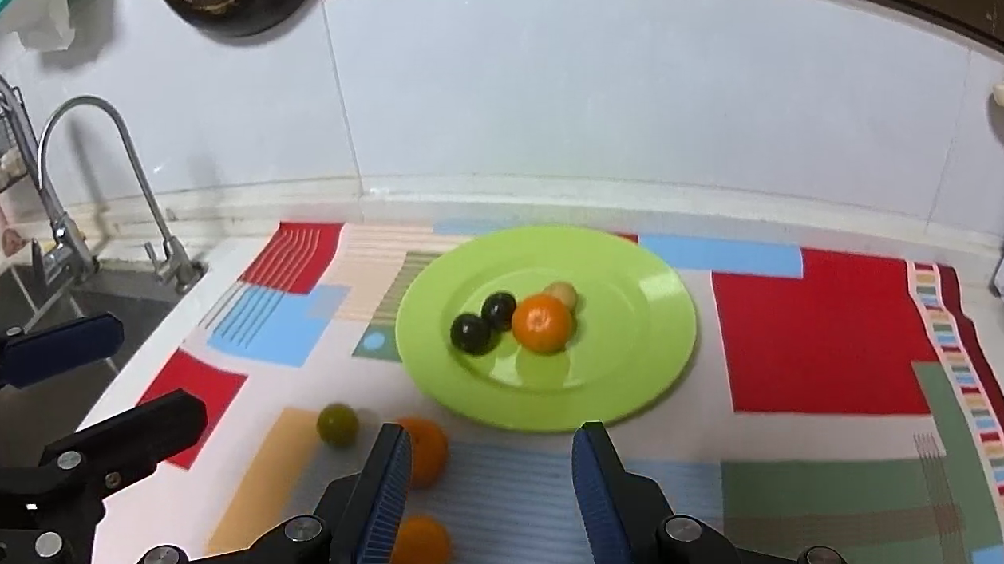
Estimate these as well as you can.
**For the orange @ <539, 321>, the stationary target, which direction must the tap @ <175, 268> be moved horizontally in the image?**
Right

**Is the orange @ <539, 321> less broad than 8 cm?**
Yes

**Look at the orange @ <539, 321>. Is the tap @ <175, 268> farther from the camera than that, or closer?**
Farther

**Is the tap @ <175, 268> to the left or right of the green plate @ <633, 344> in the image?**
Left

